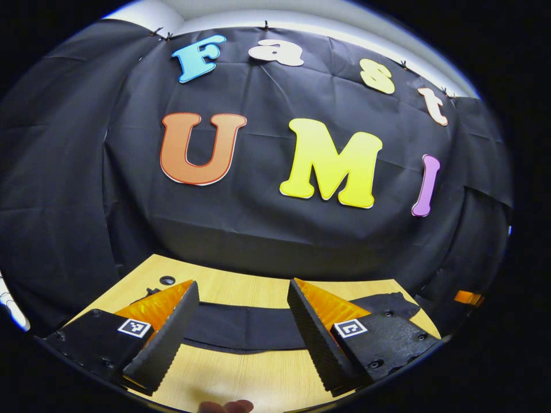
The surface at 115,268 — depth? A rough figure will do. Use a full sentence.
In this image, the depth of the surface at 115,268 is roughly 55 cm.
camera to the surface at 318,154 distance pls
A rough figure will do. Use a full sentence.
The z-distance from the camera to the surface at 318,154 is 57 cm.
Please compare the surface at 108,113 and the surface at 123,267 and say which is nearer to the camera. Use a full sentence.
Between the surface at 108,113 and the surface at 123,267, the one closer to the camera is the surface at 108,113.
How far is the surface at 191,197 located from the surface at 259,195? A rough figure will do. Use a full sentence.
The surface at 191,197 and the surface at 259,195 are 23 cm apart.
Compute the depth of the surface at 191,197 in camera coordinates. A rough figure will do. Use a full sentence.
The distance between the lens and the surface at 191,197 is 56 cm.
If I'm looking through this camera, how far away is the surface at 99,260? A rough figure will do. Use a full sentence.
The surface at 99,260 lies at roughly 47 cm from the camera.
what depth is the surface at 259,195 at
A rough figure will do. Use a full sentence.
The surface at 259,195 lies at roughly 57 cm from the camera.
Distance between the surface at 115,268 and the surface at 108,113 please
A rough figure will do. Use a full sentence.
The distance from the surface at 115,268 to the surface at 108,113 is 78 cm.
